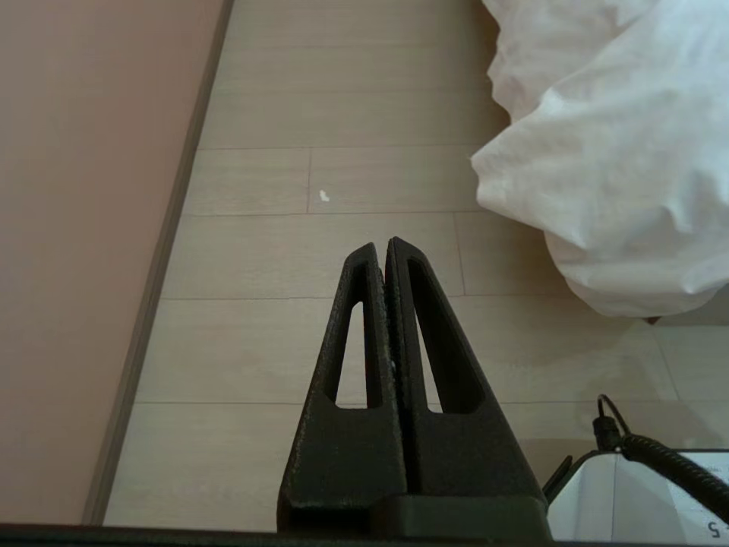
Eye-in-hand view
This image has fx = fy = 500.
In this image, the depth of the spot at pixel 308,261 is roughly 0.94 meters.
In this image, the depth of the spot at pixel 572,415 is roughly 0.77 meters.
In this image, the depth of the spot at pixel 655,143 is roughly 0.46 meters.
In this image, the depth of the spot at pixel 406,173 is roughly 1.07 meters.
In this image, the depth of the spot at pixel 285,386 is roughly 0.80 meters.
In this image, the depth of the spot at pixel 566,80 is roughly 0.54 meters.
